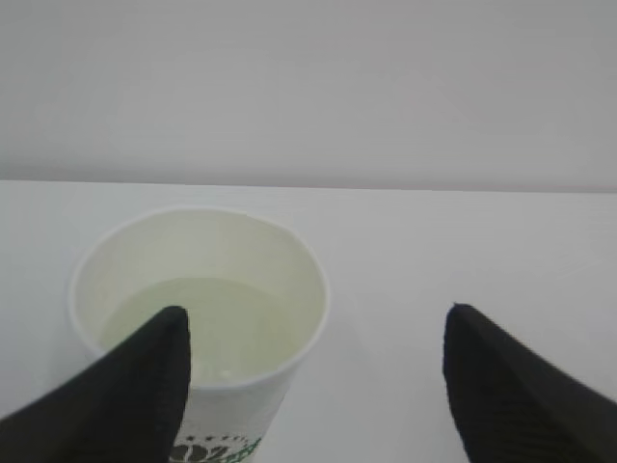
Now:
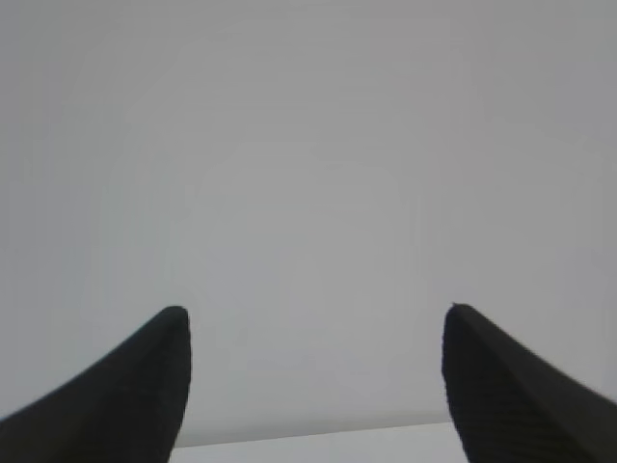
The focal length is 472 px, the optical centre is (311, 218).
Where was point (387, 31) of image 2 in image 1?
out of view
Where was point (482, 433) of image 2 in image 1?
on the gripper
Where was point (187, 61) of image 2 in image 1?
out of view
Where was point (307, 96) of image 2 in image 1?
out of view
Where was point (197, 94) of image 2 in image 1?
out of view
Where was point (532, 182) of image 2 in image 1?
out of view
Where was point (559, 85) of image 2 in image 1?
out of view
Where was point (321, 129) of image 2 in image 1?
out of view
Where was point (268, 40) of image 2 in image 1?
out of view
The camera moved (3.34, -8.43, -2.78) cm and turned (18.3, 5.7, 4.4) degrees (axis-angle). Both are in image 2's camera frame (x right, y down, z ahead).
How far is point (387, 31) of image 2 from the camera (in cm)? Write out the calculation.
Match in image 1: out of view, so can't triangulate
Depth by eye ≈ 34.1 cm
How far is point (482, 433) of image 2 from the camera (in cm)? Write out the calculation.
Match in image 1: it moves with the camera, so can't triangulate
Depth by eye ≈ 8.7 cm
